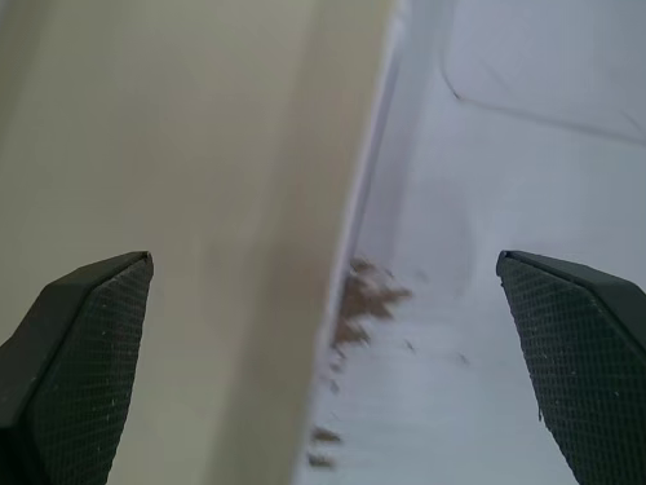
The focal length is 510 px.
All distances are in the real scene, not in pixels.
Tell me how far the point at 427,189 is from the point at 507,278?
0.04m

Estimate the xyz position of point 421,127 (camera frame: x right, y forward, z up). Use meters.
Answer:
(0.025, 0.130, 0.029)

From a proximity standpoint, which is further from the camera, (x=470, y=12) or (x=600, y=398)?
(x=470, y=12)

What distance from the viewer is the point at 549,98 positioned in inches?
5.16

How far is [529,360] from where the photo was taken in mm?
95

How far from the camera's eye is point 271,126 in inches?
5.14

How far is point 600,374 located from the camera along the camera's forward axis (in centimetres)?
7.5

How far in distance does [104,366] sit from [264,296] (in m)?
0.06

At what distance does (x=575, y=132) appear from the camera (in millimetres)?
131

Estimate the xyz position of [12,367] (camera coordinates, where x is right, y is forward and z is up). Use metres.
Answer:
(-0.037, 0.059, -0.015)

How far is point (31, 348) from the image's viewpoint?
2.40 inches

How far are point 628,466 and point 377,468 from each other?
0.07 meters

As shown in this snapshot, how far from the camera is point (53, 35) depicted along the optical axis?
0.12 meters

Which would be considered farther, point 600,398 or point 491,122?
point 491,122

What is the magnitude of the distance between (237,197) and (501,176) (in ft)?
0.22

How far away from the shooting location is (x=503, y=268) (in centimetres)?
10.4

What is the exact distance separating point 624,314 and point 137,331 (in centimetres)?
7.8

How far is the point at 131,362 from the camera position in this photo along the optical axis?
8.7 centimetres

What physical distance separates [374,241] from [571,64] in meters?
0.07

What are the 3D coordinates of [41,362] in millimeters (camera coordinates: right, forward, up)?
(-34, 59, -15)
